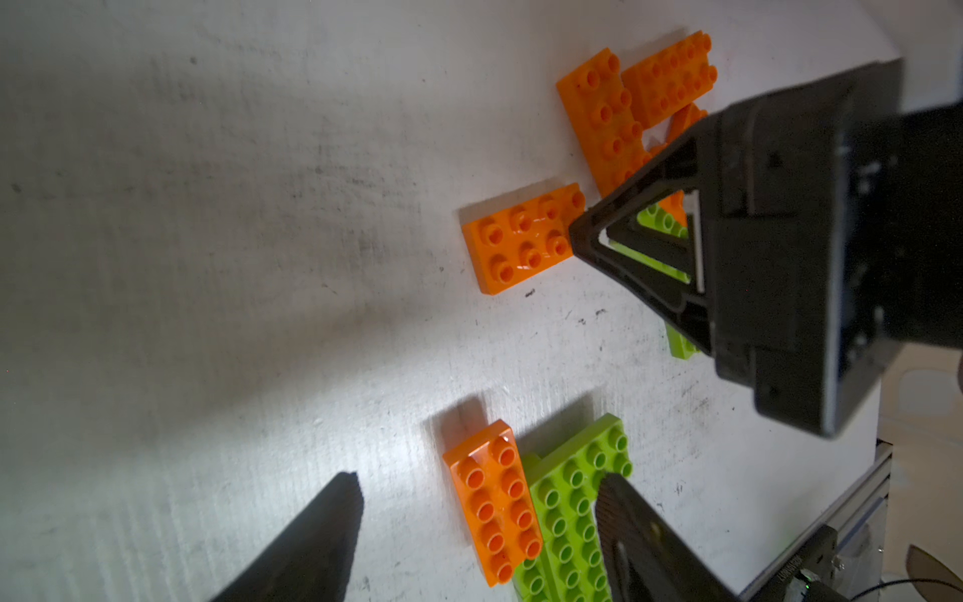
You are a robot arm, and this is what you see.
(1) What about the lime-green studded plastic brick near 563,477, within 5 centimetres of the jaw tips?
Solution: No
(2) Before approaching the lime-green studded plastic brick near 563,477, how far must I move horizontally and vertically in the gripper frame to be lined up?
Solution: 4.1 centimetres right / 6.0 centimetres down
